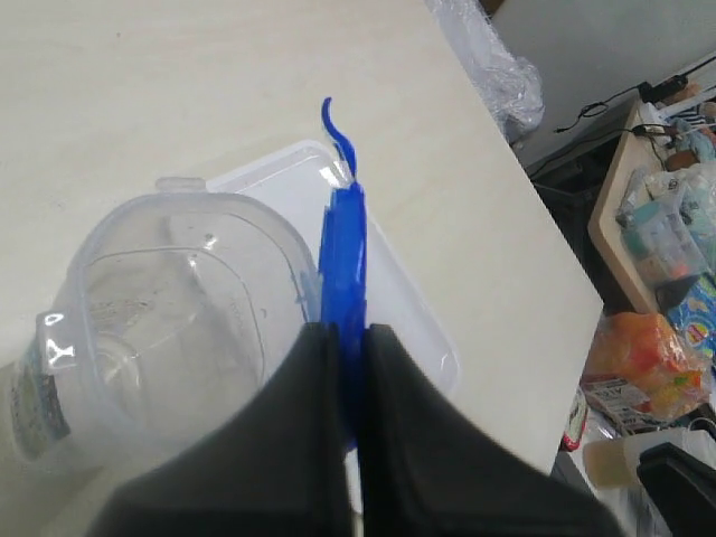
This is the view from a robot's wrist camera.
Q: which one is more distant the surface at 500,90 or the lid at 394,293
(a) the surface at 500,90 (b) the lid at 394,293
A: (a) the surface at 500,90
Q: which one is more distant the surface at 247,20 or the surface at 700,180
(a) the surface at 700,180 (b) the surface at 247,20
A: (a) the surface at 700,180
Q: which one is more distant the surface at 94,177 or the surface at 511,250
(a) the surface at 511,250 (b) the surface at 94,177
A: (a) the surface at 511,250
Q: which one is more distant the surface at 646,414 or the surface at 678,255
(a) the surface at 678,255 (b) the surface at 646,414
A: (a) the surface at 678,255
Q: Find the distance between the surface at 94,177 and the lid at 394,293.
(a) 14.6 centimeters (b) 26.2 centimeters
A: (b) 26.2 centimeters
